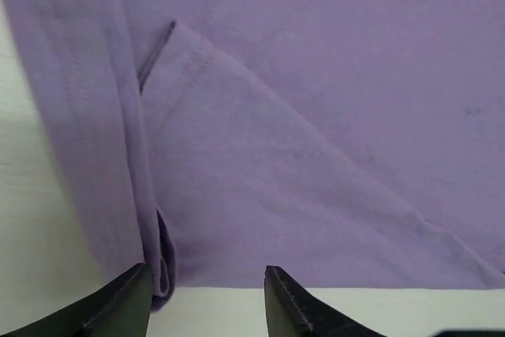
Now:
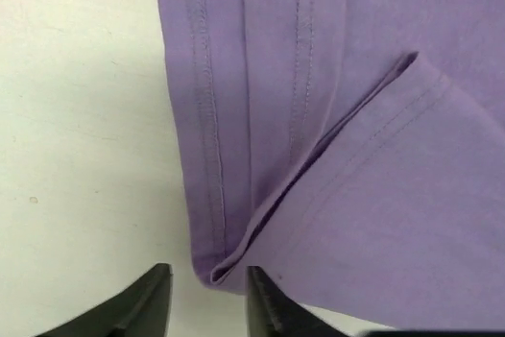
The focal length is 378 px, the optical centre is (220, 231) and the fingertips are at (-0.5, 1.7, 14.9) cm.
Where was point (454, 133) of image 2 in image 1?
[230, 93]
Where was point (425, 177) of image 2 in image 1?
[218, 137]
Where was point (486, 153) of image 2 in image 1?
[261, 108]
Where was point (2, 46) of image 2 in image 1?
out of view
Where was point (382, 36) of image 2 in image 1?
[143, 8]
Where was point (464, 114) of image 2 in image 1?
[233, 75]
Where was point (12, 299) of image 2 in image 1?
out of view
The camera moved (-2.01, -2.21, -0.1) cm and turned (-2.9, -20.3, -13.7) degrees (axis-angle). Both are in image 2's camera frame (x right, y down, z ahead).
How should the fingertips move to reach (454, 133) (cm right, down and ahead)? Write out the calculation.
Match in image 1: (230, 93)
Lens distortion: small
Without the rotation = (230, 93) rotated by (2.9, 20.3, 13.7) degrees = (412, 81)
Disparity in y = 81 - 133 = -52 px
Pixels from centre = 81 - 231 = -150 px
Depth = (focal length · move down - pixels from centre · move ahead) / disparity = (378 · (-2.21) - (-150) · (-0.1)) / (-52) = (-835.38 - 15) / (-52) = -850.38 / (-52) = 16.4 cm
Right of the camera = (x - centre x) · depth / focal length = (454 - 220) · 16.4 / 378 = 10.2 cm
Down from the camera = (y - centre y) · depth / focal length = (133 - 231) · 16.4 / 378 = -4.3 cm
From the fingertips = (right, down, depth) - fingertips = (10.2, -4.3, 16.4) - (-0.5, 1.7, 14.9) = (10.7, -6.0, 1.5) cm
If I closed now, would that point be between the fingertips? no
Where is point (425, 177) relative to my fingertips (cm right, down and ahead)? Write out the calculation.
Match in image 1: (218, 137)
Lens distortion: small
Without the rotation = (218, 137) rotated by (2.9, 20.3, 13.7) degrees = (385, 128)
Disparity in y = 128 - 177 = -49 px
Pixels from centre = 128 - 231 = -103 px
Depth = (focal length · move down - pixels from centre · move ahead) / disparity = (378 · (-2.21) - (-103) · (-0.1)) / (-49) = (-835.38 - 10.3) / (-49) = -845.68 / (-49) = 17.3 cm
Right of the camera = (x - centre x) · depth / focal length = (425 - 220) · 17.3 / 378 = 9.4 cm
Down from the camera = (y - centre y) · depth / focal length = (177 - 231) · 17.3 / 378 = -2.5 cm
From the fingertips = (right, down, depth) - fingertips = (9.4, -2.5, 17.3) - (-0.5, 1.7, 14.9) = (9.9, -4.2, 2.4) cm
If I closed now, would that point be between the fingertips? no
